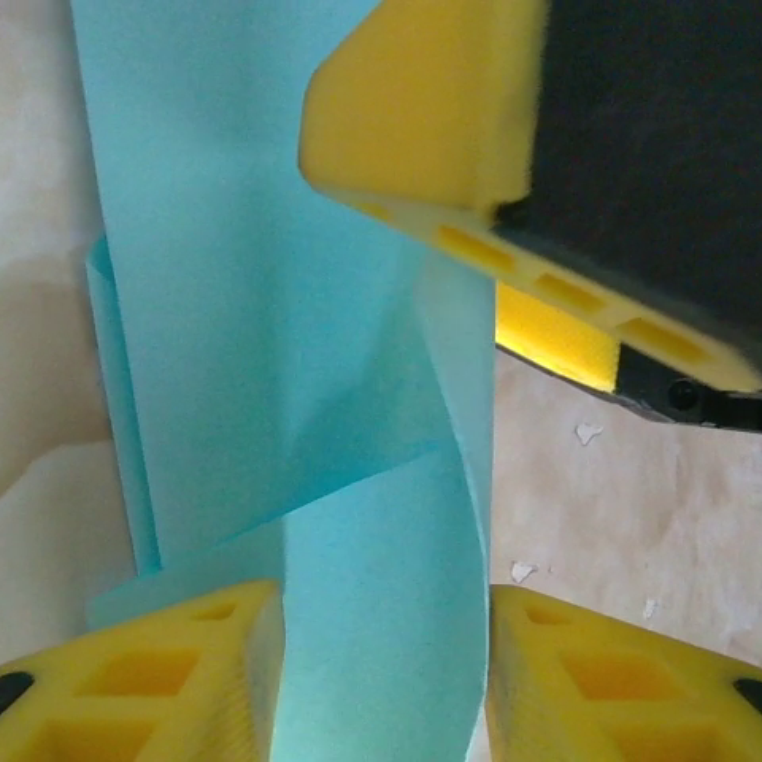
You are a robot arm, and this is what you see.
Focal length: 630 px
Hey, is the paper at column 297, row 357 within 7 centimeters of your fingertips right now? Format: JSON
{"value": true}
